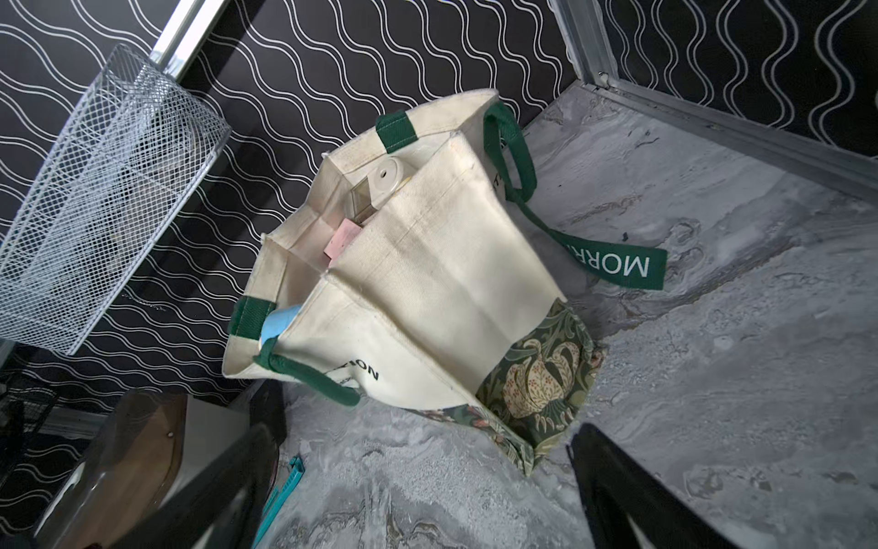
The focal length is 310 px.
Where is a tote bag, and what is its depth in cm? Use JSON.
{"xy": [437, 323], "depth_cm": 21.8}
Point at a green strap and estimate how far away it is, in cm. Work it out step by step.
Pixel: (394, 128)
Edges: (379, 137), (410, 122)
Apparent span = √((410 − 379)² + (137 − 122)²) = 34 px
Actual span ≈ 3.7 cm
Depth = focal length × actual span / apparent span = 310 × 3.7 / 34 = 33.7 cm
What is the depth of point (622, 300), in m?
0.291
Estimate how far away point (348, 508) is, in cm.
38.2
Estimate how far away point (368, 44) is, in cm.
43.2
